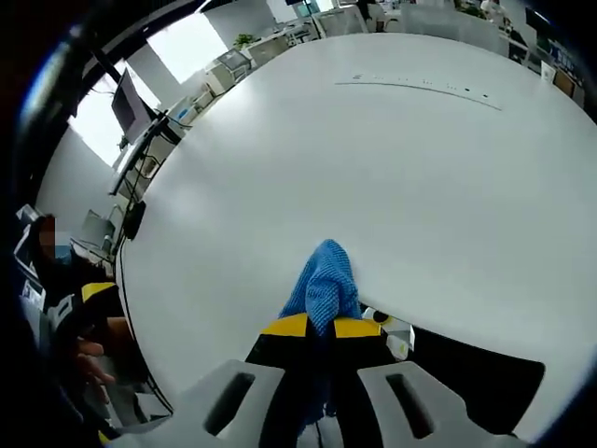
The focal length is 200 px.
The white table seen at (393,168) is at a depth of 17.2 cm.
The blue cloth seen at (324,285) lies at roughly 10.5 cm from the camera.
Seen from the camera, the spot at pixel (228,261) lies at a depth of 18.9 cm.
